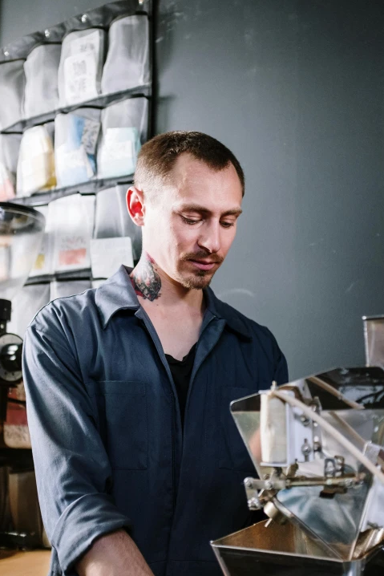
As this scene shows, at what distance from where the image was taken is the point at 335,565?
0.80 m

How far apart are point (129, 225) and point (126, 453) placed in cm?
112

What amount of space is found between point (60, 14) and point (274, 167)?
4.54 feet

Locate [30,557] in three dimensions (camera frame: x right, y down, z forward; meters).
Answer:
(-0.51, 0.86, 1.99)

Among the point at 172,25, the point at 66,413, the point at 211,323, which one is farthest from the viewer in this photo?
the point at 172,25

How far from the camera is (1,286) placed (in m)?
2.40

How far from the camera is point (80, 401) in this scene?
50.9 inches

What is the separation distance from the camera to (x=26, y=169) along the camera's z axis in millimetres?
2677

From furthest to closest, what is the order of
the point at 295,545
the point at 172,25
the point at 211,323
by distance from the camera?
the point at 172,25 > the point at 211,323 > the point at 295,545

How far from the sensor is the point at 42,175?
2.61 meters

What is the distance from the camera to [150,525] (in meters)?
1.36

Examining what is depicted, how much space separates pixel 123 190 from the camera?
7.67 feet

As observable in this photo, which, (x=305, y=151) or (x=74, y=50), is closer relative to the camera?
(x=305, y=151)

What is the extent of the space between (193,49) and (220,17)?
15cm

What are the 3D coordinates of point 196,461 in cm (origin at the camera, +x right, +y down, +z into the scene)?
(1, 39, 142)

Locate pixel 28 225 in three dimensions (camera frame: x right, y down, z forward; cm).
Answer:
(-64, -25, 242)

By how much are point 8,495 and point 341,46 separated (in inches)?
73.3

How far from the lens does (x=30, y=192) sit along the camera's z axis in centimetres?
265

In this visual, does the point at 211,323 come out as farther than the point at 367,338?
Yes

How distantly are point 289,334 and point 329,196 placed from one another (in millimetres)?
438

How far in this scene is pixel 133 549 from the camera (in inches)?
41.8

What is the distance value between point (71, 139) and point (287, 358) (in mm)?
1279

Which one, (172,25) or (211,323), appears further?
(172,25)
